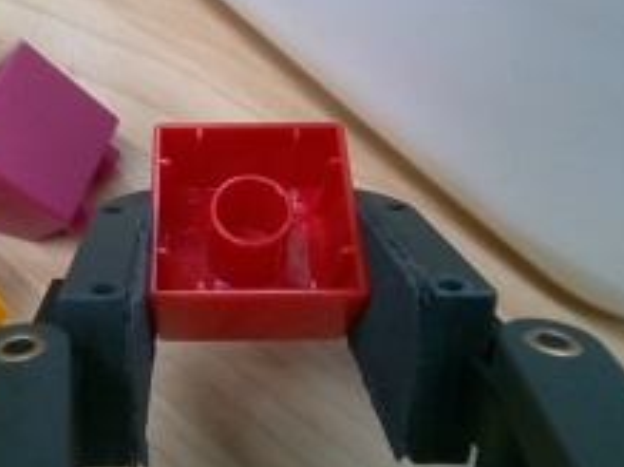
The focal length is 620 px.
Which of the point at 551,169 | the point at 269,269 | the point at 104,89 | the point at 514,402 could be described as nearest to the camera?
the point at 514,402

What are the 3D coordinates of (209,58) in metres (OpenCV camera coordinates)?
(-0.029, -0.050, 0.172)

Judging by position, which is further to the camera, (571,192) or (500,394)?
(571,192)

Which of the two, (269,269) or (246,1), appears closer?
(269,269)

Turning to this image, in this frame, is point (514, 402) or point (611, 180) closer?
point (514, 402)

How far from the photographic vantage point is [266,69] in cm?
17.2

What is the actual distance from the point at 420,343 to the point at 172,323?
34mm

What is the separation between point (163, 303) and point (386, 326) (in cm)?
2.9

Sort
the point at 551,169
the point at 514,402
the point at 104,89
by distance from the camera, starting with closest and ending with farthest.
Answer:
the point at 514,402 < the point at 551,169 < the point at 104,89

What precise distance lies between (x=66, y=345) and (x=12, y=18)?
14.4cm

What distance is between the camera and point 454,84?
0.406 feet

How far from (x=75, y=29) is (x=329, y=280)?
0.122m

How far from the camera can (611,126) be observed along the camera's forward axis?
10.6cm

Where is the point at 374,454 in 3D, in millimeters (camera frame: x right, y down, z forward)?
(11, 41, 122)

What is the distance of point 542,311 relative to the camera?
0.476 feet

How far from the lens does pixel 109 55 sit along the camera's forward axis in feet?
0.546

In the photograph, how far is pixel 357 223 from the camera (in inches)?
3.67

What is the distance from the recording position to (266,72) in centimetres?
17.1

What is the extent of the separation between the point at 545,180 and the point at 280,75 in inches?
3.11

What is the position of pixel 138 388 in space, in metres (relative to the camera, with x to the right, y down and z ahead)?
(-0.021, 0.019, 0.073)

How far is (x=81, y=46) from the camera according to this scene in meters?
0.167

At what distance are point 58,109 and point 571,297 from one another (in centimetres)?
11.9

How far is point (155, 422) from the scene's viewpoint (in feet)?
0.385
